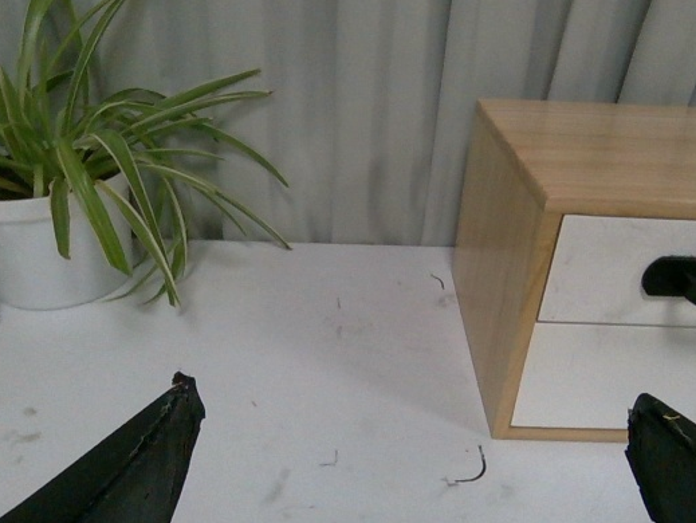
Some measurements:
<question>I wonder if the surface at (309, 158) is further away from the camera than the surface at (211, 506). Yes or no?</question>
<answer>Yes.</answer>
<question>From this vantage point, how far off is the surface at (256, 447)? Answer in a sentence.</question>
<answer>The distance from the camera to the surface at (256, 447) is 413 millimetres.</answer>
<question>Roughly how much farther back than the surface at (170, 500) is the surface at (227, 12)? Answer in a sentence.</question>
<answer>The additional distance from the camera to the surface at (227, 12), beyond the surface at (170, 500), is 470 millimetres.</answer>
